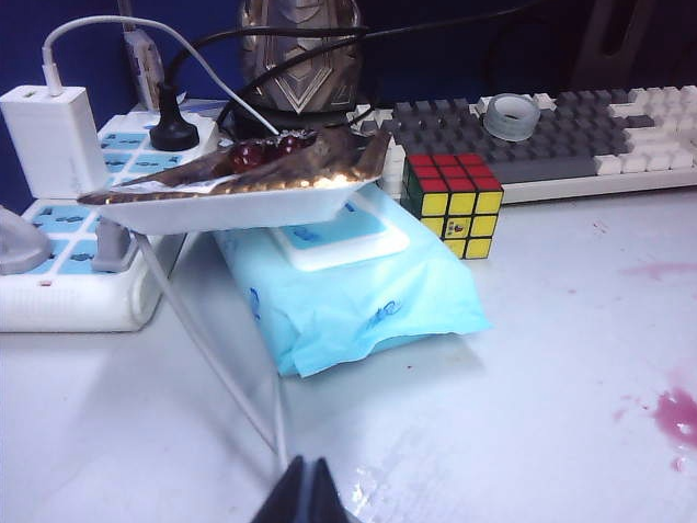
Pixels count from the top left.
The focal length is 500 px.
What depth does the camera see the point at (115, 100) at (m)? 0.526 m
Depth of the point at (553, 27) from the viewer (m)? 0.552 m
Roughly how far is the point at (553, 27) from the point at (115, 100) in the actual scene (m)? 0.480 m
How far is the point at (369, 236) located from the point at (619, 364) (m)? 0.157 m
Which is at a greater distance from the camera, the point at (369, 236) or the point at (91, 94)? the point at (91, 94)
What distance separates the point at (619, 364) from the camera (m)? 0.277 m
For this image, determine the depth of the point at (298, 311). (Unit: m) 0.240 m
